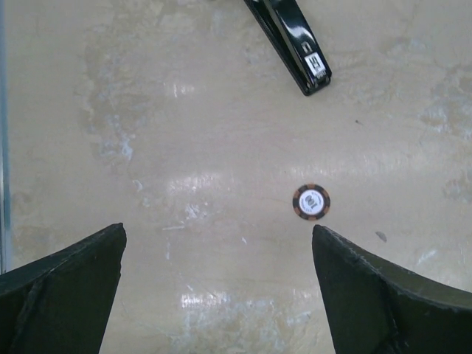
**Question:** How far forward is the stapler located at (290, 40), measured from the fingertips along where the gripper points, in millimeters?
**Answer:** 227 millimeters or so.

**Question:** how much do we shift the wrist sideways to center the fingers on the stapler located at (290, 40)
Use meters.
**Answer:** 0.062 meters to the right to line up with the stapler located at (290, 40).

